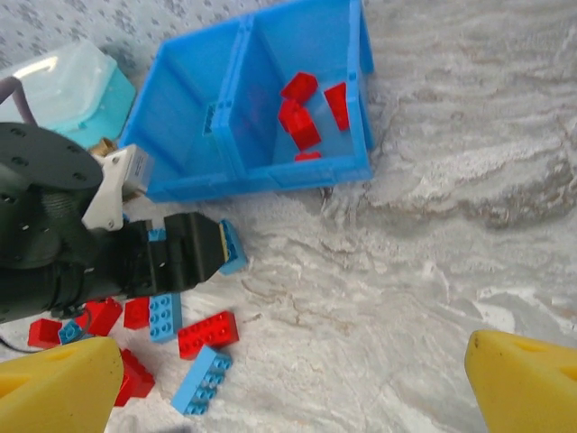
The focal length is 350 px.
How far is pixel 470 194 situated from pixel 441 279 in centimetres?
9.8

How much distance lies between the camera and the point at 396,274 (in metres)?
0.353

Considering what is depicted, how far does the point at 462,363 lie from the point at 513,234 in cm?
13.1

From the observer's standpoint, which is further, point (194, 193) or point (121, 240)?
point (194, 193)

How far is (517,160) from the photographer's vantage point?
14.28 inches

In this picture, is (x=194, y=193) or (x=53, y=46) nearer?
(x=194, y=193)

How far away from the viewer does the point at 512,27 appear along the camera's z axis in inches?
17.57

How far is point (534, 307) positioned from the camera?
0.298 metres

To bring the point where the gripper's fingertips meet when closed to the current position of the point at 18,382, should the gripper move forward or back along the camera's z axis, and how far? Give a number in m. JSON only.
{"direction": "back", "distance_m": 0.023}

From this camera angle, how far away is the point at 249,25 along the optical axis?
18.24 inches

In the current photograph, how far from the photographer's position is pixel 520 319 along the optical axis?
0.297 metres

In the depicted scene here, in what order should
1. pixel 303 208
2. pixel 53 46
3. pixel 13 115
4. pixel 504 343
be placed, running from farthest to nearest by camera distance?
pixel 53 46
pixel 13 115
pixel 303 208
pixel 504 343

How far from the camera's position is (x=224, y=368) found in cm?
35.9

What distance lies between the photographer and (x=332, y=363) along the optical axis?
0.336m

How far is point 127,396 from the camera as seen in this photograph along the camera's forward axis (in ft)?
1.169

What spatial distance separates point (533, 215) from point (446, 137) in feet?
0.416

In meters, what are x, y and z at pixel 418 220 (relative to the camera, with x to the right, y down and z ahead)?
(0.136, 0.004, 0.372)

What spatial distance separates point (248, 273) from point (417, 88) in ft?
1.051

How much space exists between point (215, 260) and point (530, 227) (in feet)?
0.965

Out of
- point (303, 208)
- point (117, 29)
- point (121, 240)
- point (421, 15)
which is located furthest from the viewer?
point (117, 29)

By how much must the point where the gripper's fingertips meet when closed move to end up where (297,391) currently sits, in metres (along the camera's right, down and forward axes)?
(0.007, 0.132, 0.242)

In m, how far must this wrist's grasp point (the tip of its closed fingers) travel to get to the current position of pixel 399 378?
0.260

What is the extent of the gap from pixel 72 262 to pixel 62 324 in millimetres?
328

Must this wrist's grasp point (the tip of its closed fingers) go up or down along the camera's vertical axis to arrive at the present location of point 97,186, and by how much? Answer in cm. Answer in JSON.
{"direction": "up", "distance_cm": 5.3}

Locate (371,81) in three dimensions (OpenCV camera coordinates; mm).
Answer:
(115, -190, 492)

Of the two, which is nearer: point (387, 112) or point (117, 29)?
point (387, 112)

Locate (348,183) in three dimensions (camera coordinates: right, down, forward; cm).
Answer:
(7.1, -4.0, 42.5)
